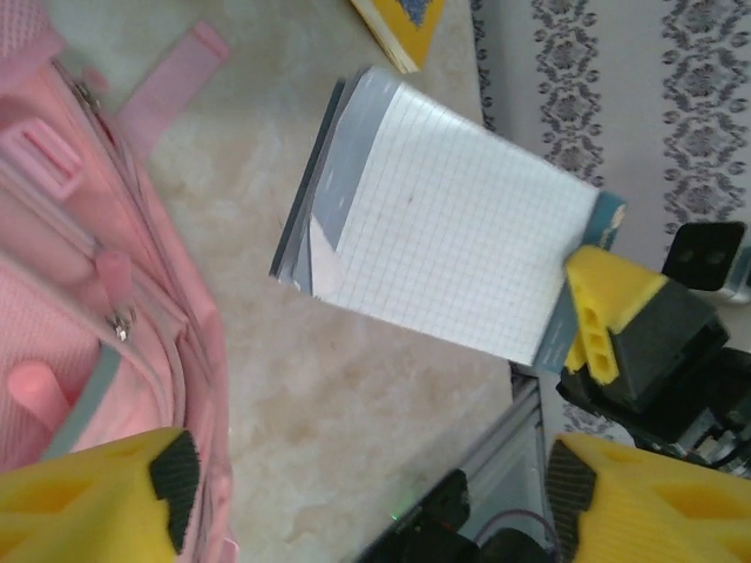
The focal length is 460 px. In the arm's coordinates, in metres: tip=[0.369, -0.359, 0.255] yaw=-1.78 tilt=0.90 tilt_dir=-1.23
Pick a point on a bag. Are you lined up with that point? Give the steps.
Bag: at (70, 293)
Spot straight below the gripper: (125, 360)
Offset right in the picture ≈ -0.017 m
Offset up in the picture ≈ 0.028 m
Picture right, in the arm's axes = (cos(yaw), sin(yaw)) = (cos(-1.78), sin(-1.78)) = (-0.208, -0.978)
Picture up, in the arm's axes = (-sin(yaw), cos(yaw)) = (0.978, -0.208)
Move = offset right · picture right + offset up · picture up = -0.017 · (-0.208, -0.978) + 0.028 · (0.978, -0.208) = (0.031, 0.011) m
Goal = tip + move = (0.369, -0.359) + (0.031, 0.011) = (0.400, -0.348) m
Distance to move = √(0.031² + 0.011²) = 0.033 m
Lined up (within 0.02 m)? 0.033 ≥ 0.02, so no
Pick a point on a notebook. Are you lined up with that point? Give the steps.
Notebook: at (452, 252)
Spot straight below the gripper: (125, 360)
Offset right in the picture ≈ 0.103 m
Offset up in the picture ≈ 0.045 m
Picture right, in the arm's axes = (cos(yaw), sin(yaw)) = (cos(-1.78), sin(-1.78)) = (-0.208, -0.978)
Picture up, in the arm's axes = (-sin(yaw), cos(yaw)) = (0.978, -0.208)
Move = offset right · picture right + offset up · picture up = 0.103 · (-0.208, -0.978) + 0.045 · (0.978, -0.208) = (0.023, -0.110) m
Goal = tip + move = (0.369, -0.359) + (0.023, -0.110) = (0.392, -0.469) m
Distance to move = √(0.023² + (-0.110)²) = 0.112 m
Lined up (within 0.02 m)? 0.112 ≥ 0.02, so no
